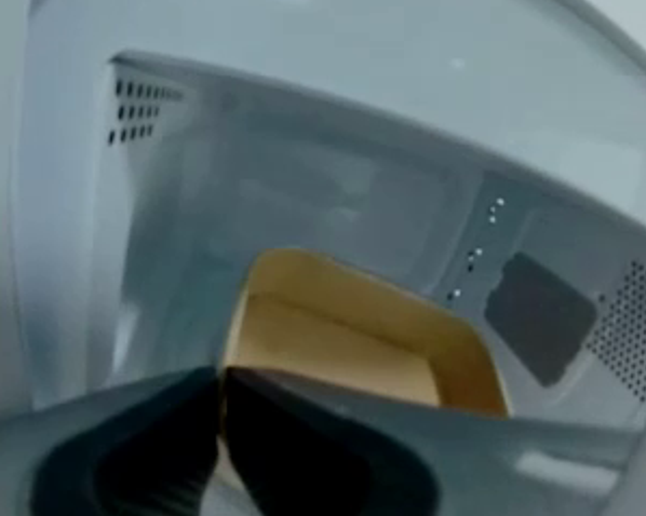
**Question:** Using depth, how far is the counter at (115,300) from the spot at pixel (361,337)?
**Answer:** I don't see any counter in this image.

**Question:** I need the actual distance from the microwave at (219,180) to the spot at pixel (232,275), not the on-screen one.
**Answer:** ~0.104 meters

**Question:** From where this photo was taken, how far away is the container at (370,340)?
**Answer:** That's 0.193 meters.

